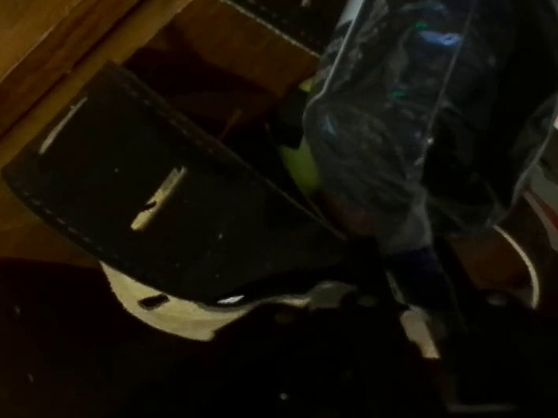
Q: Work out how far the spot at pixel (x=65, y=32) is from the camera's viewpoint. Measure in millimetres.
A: The depth is 194mm.
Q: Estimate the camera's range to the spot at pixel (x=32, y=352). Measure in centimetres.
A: 23.7cm, roughly.
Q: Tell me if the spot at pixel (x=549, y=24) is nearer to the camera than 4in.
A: no
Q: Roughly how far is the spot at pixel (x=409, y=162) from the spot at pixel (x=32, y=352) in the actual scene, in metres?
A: Estimated: 0.175m.
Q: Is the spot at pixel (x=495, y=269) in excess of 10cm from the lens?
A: yes
